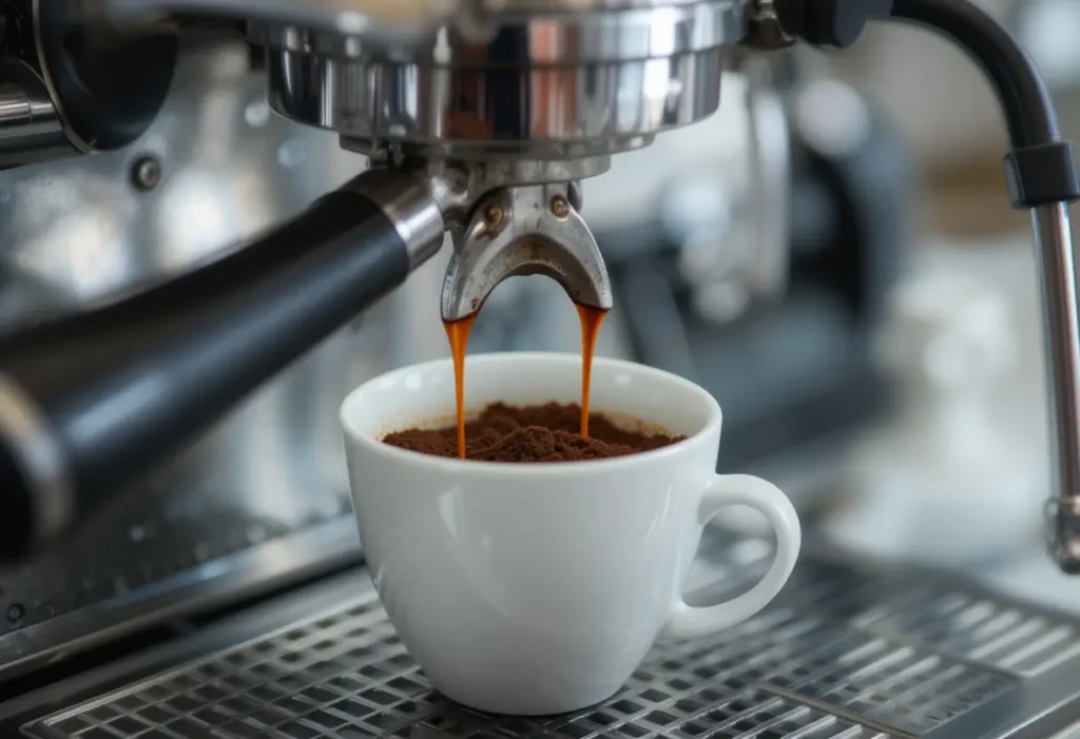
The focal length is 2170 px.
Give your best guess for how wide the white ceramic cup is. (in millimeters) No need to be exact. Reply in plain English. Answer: A gripper closing on the white ceramic cup needs an opening of about 83 mm.
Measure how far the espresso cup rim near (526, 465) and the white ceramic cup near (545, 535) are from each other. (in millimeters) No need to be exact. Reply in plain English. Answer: From the espresso cup rim near (526, 465) to the white ceramic cup near (545, 535) it is 13 mm.
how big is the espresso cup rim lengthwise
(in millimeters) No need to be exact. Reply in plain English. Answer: Judging from the image, the espresso cup rim is about 70 mm long.
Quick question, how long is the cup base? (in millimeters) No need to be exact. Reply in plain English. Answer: The length of the cup base is about 34 mm.
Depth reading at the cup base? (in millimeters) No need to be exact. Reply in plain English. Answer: In camera coordinates, the cup base has a depth of 412 mm.
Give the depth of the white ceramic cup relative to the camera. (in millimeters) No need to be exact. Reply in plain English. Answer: The camera is separated from the white ceramic cup by 393 mm.
